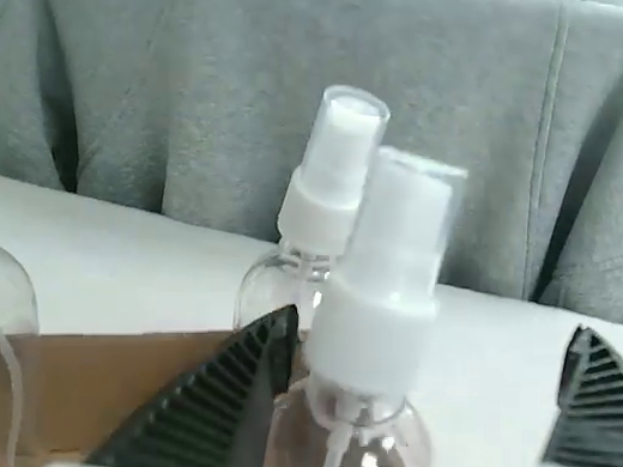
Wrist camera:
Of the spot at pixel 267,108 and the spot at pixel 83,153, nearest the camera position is the spot at pixel 267,108.
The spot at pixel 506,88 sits 30.2 cm from the camera.
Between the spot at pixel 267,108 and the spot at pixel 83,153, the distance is 17.2 cm.
